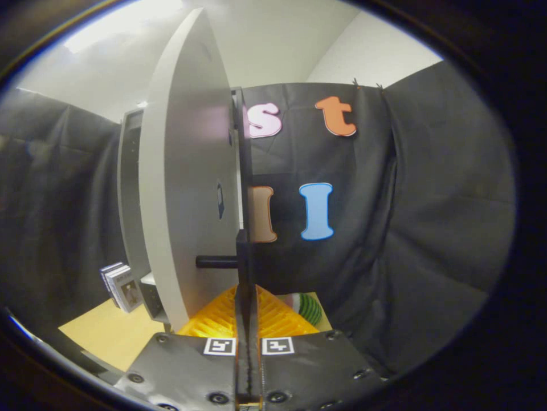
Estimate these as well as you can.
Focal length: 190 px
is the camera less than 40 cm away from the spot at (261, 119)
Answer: No
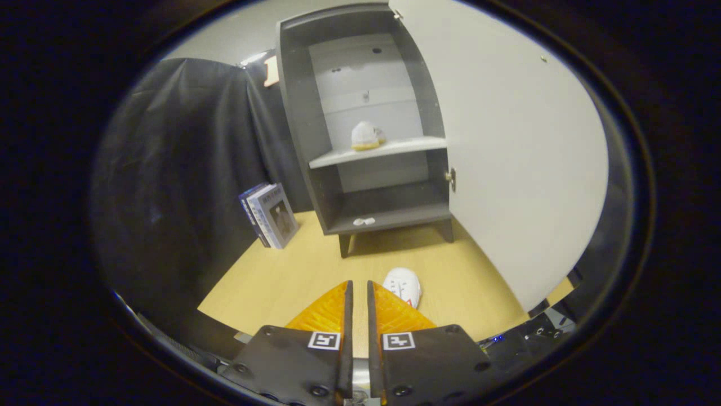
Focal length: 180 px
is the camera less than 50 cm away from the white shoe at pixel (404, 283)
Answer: Yes
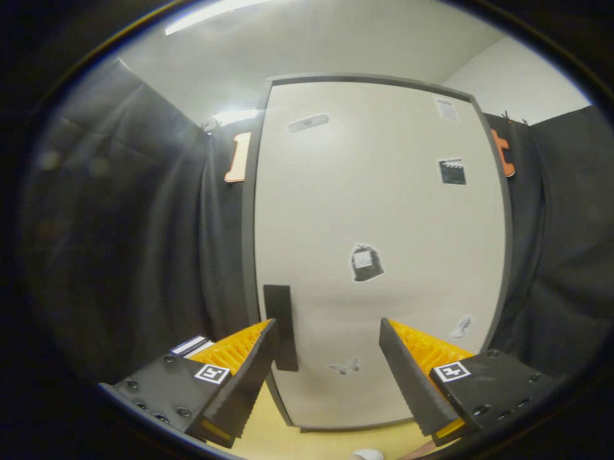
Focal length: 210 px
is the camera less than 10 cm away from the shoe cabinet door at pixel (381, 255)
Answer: No
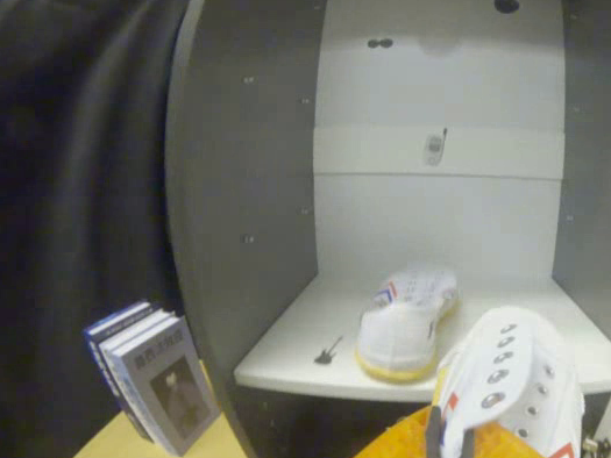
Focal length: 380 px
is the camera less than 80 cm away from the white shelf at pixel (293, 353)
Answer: Yes
